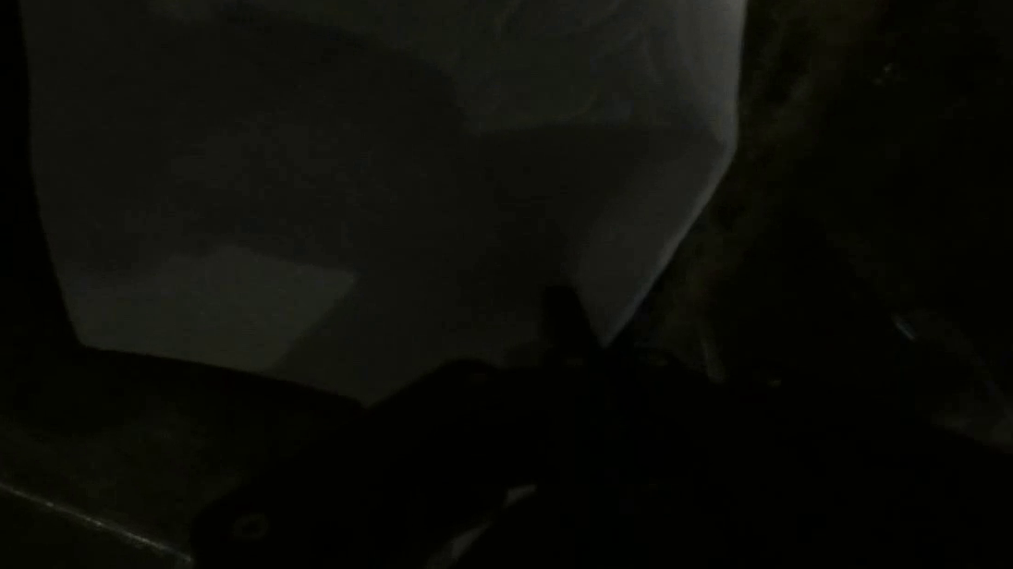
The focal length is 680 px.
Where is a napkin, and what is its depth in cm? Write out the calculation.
Position in the image: (378, 173)
Edges: (30, 161), (729, 161)
Size in pixels = 729 - 30 = 699 px
Actual size: about 15.9 cm
Distance = focal length * actual size / size in pixels = 680 * 15.9 / 699 = 15.5 cm
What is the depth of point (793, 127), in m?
0.137
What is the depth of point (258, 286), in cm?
18.2
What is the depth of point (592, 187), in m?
0.148
